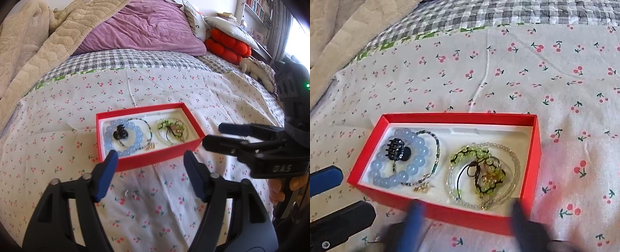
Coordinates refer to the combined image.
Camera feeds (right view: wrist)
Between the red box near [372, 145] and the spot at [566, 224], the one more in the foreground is the spot at [566, 224].
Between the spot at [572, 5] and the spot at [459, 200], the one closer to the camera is the spot at [459, 200].
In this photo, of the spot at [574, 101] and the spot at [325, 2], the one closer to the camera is the spot at [574, 101].
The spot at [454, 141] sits 8.8 inches from the camera.
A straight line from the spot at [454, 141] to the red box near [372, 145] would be 3.9 inches long.
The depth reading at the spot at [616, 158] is 7.1 inches.
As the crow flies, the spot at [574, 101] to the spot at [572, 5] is 8.2 inches.
